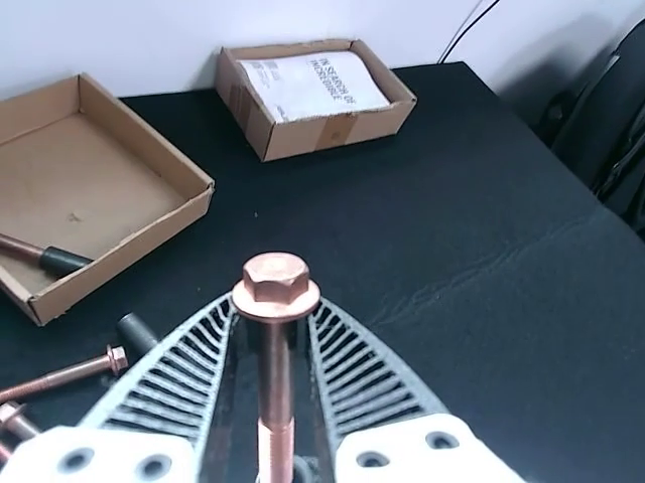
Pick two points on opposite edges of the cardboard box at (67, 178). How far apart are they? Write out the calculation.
True size ≈ 15.8 cm
Endpoints: (10, 97), (129, 266)
Apparent size = √((129 − 10)² + (266 − 97)²) = 207 px
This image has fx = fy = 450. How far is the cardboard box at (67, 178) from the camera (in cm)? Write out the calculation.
Depth = focal length × true size ÷ apparent size = 450 × 15.8 ÷ 207 = 34.3 cm
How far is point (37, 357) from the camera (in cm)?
28.8
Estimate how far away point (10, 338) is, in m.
0.289
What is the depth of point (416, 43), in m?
0.612
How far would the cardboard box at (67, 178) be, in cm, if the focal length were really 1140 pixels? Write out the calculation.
Depth = focal length × true size ÷ apparent size = 1140 × 15.8 ÷ 207 = 87.0 cm
